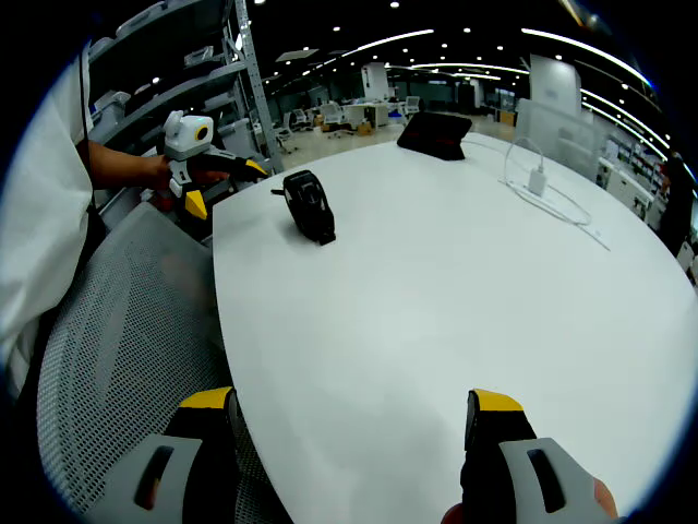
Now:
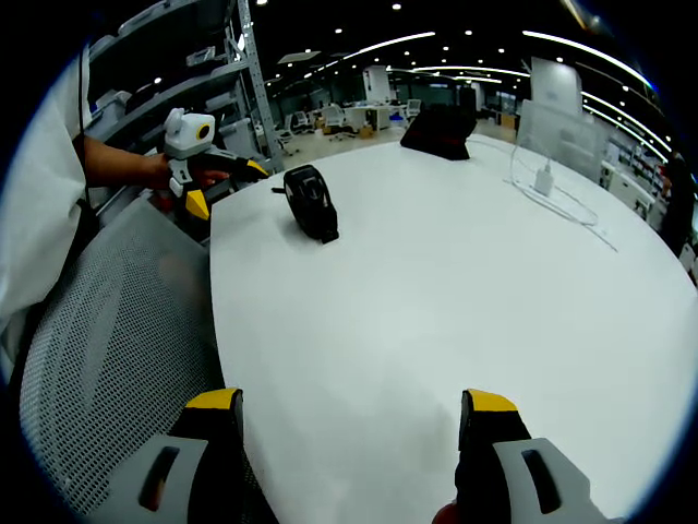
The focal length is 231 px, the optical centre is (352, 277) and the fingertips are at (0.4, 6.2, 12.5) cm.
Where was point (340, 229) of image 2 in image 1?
[336, 232]
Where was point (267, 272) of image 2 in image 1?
[269, 273]
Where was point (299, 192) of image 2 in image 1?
[298, 197]
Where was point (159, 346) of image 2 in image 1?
[167, 344]
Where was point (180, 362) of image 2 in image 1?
[187, 360]
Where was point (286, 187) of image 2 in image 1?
[285, 191]
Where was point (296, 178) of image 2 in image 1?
[294, 183]
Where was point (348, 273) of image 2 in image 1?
[345, 273]
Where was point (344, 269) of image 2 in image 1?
[342, 270]
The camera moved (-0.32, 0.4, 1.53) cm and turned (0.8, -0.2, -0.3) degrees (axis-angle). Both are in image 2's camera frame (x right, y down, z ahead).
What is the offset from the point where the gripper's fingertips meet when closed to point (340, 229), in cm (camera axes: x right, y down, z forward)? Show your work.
In image 1: (336, 232)
Lens distortion: small
Corrected for the turn = (336, 232) rotated by (-0.8, 0.2, 0.3) degrees = (337, 235)
Disparity in y = 235 - 229 = 6 px, too small to triangulate
Depth: about 28.9 cm
Right of the camera = (x - centre x) * depth / focal length = (340 - 352) * 28.9 / 231 = -1.5 cm
Down from the camera = (y - centre y) * depth / focal length = (229 - 277) * 28.9 / 231 = -6.0 cm
Offset = (right, down, depth) - fingertips = (-1.5, -6.0, 28.9) - (0.4, 6.2, 12.5) = (-1.9, -12.2, 16.4) cm
Between the fingers? no
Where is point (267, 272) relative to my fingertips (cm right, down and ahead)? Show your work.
In image 1: (269, 273)
Lens distortion: small
Corrected for the turn = (269, 273) rotated by (-0.8, 0.2, 0.3) degrees = (270, 276)
Disparity in y = 276 - 272 = 4 px, too small to triangulate
Depth: about 25.0 cm
Right of the camera: about -9.6 cm
Down from the camera: about -0.5 cm
Offset = (right, down, depth) - fingertips = (-9.6, -0.5, 25.0) - (0.4, 6.2, 12.5) = (-10.0, -6.7, 12.5) cm
Between the fingers? no
